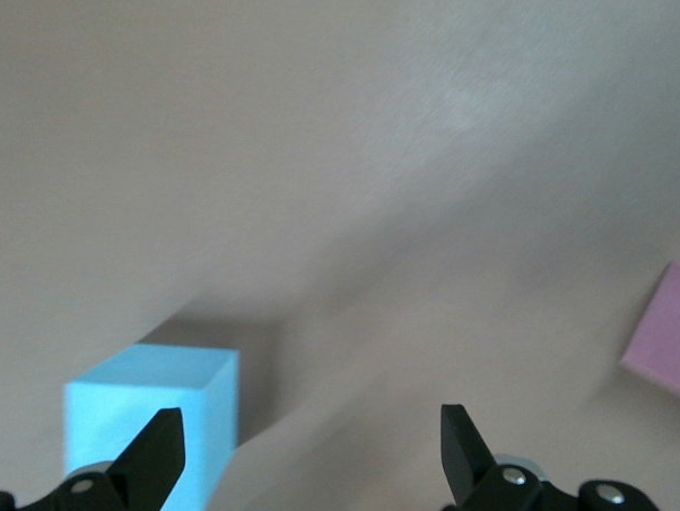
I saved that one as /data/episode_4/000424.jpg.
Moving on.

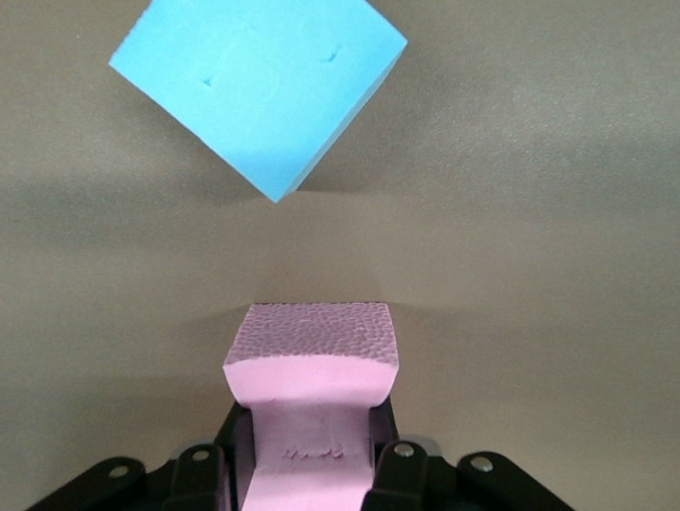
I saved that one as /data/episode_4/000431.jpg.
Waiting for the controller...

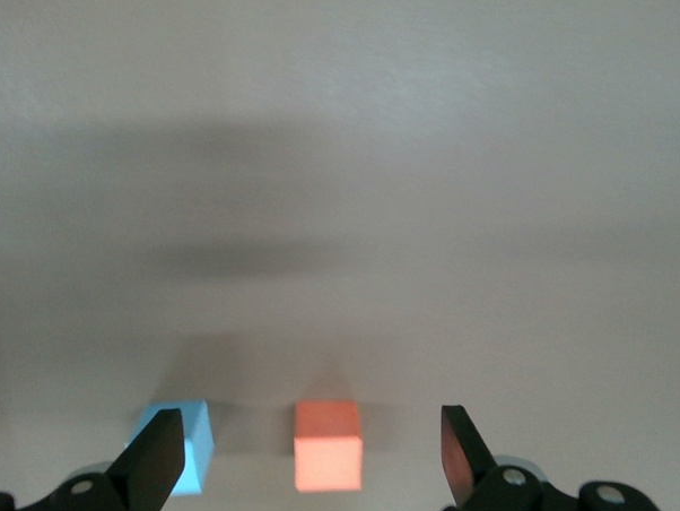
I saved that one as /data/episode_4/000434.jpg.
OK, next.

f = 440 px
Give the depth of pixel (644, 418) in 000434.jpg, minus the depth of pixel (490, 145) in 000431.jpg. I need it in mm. 311 millimetres
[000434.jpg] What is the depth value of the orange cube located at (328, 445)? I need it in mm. 407 millimetres
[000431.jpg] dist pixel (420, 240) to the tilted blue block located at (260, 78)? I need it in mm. 100 millimetres
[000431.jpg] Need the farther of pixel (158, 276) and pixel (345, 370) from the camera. pixel (158, 276)
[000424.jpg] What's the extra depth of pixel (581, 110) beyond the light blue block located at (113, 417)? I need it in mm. 41 millimetres
